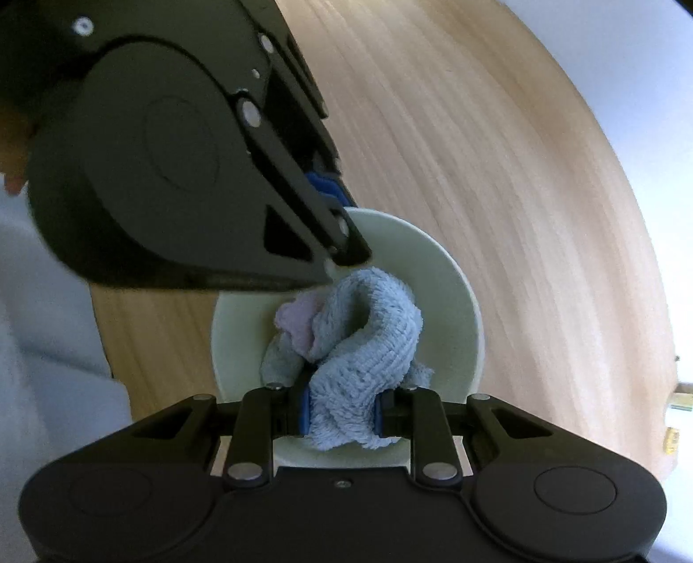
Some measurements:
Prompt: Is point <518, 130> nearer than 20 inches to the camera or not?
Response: Yes.

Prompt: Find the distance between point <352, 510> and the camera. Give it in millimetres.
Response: Approx. 43 millimetres.

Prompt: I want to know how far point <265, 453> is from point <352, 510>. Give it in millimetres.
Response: Approx. 24 millimetres.

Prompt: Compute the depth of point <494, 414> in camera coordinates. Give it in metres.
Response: Approx. 0.079 metres.

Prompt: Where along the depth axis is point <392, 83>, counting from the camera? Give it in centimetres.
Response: Approx. 30.2 centimetres.

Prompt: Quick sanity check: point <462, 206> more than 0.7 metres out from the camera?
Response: No.

